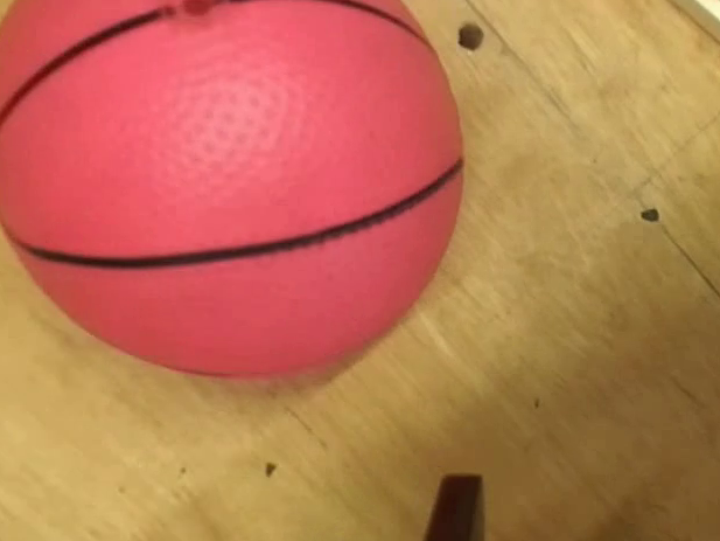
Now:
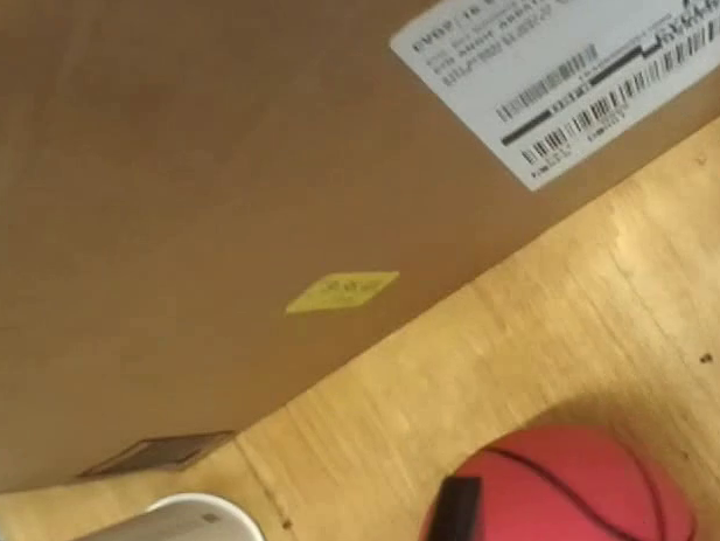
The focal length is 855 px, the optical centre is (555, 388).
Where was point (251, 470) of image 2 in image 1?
out of view
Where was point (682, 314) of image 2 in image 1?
out of view
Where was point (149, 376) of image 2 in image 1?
out of view
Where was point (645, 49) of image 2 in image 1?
out of view
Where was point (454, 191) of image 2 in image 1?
out of view
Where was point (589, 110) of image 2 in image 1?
out of view
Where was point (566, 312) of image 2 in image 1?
out of view
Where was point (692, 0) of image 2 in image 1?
out of view
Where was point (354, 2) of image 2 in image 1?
out of view
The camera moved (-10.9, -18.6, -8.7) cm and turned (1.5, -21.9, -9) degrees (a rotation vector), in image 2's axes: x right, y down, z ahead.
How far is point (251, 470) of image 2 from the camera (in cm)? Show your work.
Match in image 1: out of view, so can't triangulate
Depth ≈ 45.7 cm
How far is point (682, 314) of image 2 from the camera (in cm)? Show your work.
Match in image 1: out of view, so can't triangulate
Depth ≈ 41.2 cm
